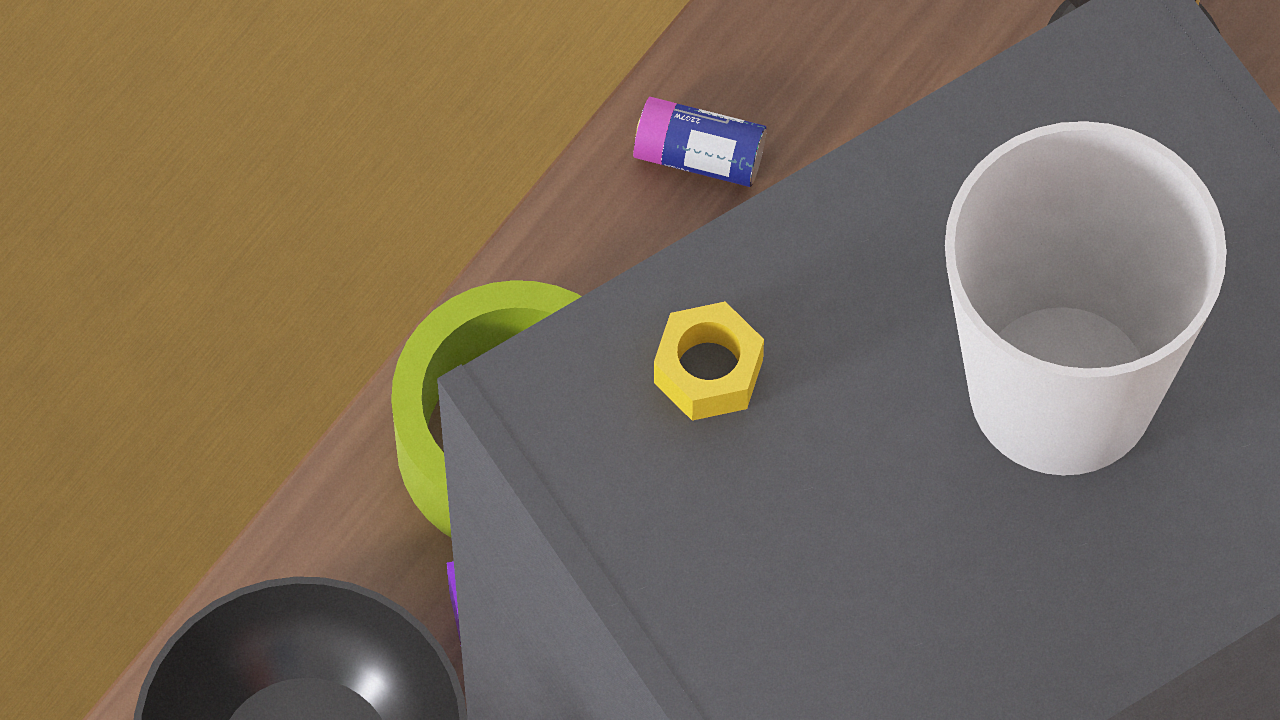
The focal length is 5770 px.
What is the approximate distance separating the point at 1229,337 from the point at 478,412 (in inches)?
9.81

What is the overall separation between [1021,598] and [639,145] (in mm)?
533

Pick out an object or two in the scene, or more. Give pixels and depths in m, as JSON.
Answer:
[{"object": "battery", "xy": [699, 141], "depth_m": 2.357}]

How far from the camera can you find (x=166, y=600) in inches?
124.90

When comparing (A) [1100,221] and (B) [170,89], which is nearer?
(A) [1100,221]

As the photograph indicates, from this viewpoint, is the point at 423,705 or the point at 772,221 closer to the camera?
the point at 772,221

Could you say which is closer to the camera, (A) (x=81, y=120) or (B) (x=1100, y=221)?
(B) (x=1100, y=221)

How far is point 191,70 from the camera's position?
3.301m

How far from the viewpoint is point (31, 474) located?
320.2cm

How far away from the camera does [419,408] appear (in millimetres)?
2286

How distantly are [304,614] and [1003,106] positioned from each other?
1.514 ft

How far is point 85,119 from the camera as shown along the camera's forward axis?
10.791ft

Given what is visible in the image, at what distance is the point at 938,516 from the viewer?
1.882m

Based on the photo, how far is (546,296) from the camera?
2305 millimetres

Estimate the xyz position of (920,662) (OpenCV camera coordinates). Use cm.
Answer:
(9.0, 9.8, 186.2)

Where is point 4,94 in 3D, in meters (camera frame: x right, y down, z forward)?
(-0.363, -0.152, 3.296)

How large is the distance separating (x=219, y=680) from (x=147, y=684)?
1.46 inches

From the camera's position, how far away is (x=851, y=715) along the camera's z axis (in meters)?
1.855
